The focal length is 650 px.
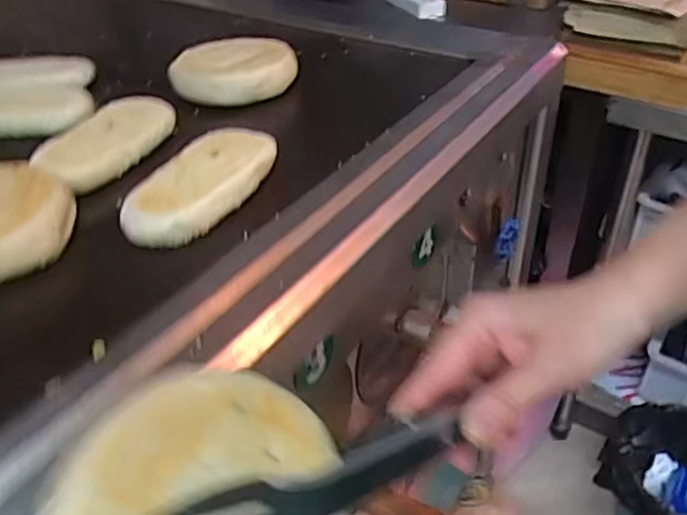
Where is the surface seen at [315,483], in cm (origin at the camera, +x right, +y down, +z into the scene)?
(-1.1, 9.1, 26.2)

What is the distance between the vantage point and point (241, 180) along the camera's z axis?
503 millimetres

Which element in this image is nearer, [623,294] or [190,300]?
[623,294]

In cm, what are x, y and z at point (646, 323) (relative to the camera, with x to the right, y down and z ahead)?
(15.6, 3.4, 33.4)

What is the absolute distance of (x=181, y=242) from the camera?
0.46 m

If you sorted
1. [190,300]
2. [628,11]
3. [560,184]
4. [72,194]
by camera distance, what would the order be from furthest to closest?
[560,184] → [628,11] → [72,194] → [190,300]

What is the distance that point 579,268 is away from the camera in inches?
48.02

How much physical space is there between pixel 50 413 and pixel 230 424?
0.15m

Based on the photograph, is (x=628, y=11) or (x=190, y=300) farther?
(x=628, y=11)

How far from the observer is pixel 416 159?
0.55m

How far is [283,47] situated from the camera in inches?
27.14

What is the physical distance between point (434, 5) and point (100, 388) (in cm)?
113.2

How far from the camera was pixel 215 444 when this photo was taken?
0.786ft

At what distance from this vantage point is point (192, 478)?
23.1 centimetres

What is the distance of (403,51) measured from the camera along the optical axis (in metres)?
0.75

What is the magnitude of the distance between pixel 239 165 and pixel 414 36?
0.38m

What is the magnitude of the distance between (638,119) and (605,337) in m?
0.69

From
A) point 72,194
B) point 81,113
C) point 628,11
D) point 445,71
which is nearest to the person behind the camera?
point 72,194

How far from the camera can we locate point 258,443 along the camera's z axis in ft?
0.83

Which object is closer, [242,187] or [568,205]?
[242,187]

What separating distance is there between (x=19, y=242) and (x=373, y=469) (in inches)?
11.36

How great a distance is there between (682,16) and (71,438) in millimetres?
930

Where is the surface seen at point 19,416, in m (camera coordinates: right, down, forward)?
(-0.173, 0.085, 0.347)
